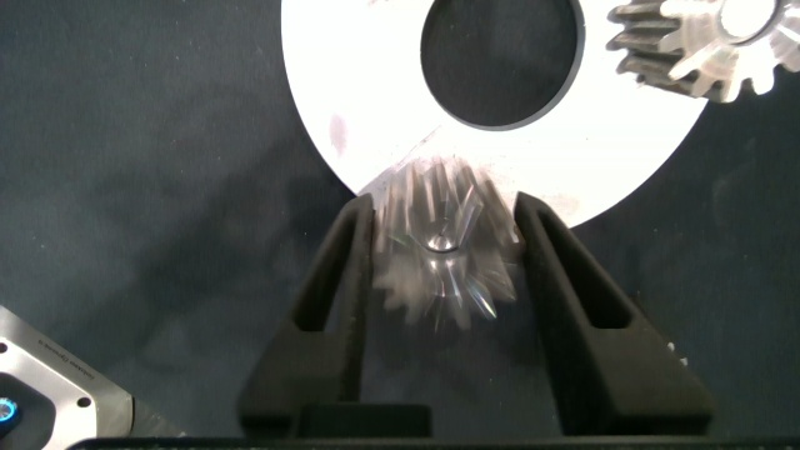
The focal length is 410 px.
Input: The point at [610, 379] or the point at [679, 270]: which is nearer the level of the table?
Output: The point at [679, 270] is lower.
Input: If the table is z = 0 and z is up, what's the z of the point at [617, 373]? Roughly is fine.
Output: It's 92 mm up.
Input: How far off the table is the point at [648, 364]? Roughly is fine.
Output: Its height is 90 mm.
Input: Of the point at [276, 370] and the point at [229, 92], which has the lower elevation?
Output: The point at [229, 92] is lower.
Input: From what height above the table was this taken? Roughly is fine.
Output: It's 143 mm up.
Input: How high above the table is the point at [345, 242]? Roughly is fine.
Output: Its height is 54 mm.
